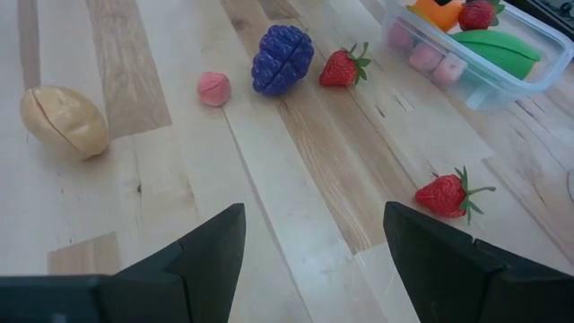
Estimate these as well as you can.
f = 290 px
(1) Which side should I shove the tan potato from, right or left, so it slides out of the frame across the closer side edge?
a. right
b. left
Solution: a.
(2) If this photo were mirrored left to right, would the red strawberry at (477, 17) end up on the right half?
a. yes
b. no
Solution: b.
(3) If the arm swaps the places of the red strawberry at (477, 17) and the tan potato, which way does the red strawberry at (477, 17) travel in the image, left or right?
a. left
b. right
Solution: a.
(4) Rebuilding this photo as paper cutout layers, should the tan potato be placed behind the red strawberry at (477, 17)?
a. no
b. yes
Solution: a.
